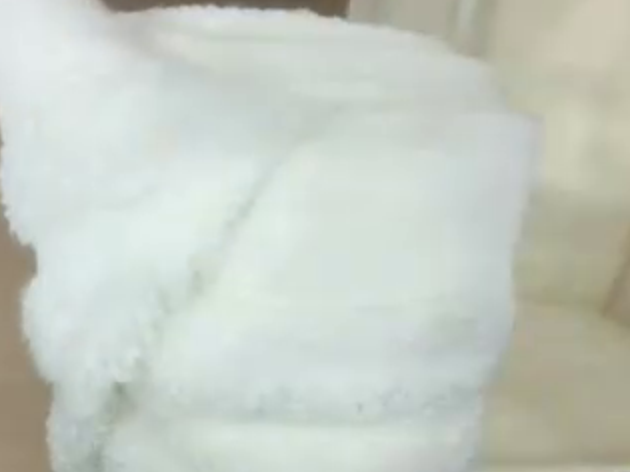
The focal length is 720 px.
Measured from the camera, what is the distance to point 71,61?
0.291 feet

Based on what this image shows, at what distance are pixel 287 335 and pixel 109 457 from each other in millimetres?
33

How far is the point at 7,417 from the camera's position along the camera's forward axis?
40.9 centimetres

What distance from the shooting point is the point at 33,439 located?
0.419 m

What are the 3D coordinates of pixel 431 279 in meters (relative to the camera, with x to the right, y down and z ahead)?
(0.014, 0.005, 0.084)

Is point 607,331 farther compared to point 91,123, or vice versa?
point 607,331

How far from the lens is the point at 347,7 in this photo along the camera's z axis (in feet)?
1.103

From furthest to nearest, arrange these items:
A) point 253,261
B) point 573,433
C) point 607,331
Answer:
point 607,331 > point 573,433 > point 253,261

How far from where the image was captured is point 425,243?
0.083m

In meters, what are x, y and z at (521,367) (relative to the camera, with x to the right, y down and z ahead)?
(0.110, 0.068, 0.371)

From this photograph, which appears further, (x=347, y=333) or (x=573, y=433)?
(x=573, y=433)

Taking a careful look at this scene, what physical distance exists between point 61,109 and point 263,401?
0.044m

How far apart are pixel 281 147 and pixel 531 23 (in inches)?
12.20

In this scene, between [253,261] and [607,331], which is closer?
[253,261]

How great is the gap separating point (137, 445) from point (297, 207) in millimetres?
37

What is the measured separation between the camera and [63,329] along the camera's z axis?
0.289 feet

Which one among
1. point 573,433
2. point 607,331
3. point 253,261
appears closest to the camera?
point 253,261

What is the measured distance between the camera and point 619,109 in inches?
15.06

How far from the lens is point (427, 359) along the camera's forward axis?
0.085 metres

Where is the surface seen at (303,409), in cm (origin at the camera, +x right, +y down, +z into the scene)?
(-0.1, 2.0, 8.2)

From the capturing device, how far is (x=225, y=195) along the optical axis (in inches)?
3.18

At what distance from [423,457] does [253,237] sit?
35mm

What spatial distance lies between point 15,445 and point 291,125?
16.11 inches
